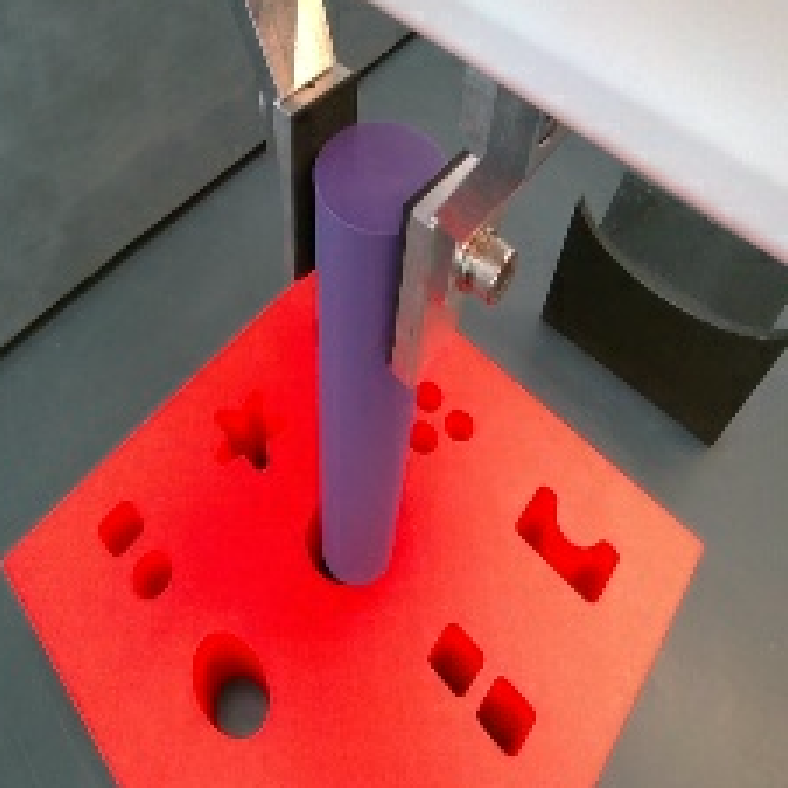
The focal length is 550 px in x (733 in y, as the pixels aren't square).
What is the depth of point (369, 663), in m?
0.224
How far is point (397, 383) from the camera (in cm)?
15.8
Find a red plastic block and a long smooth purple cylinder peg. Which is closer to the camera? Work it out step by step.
Red plastic block: pixel (474, 698), depth ≈ 21.7 cm
Long smooth purple cylinder peg: pixel (365, 176), depth ≈ 12.9 cm
Depths: 12.9 < 21.7
Closer to the camera: long smooth purple cylinder peg
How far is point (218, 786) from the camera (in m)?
0.205
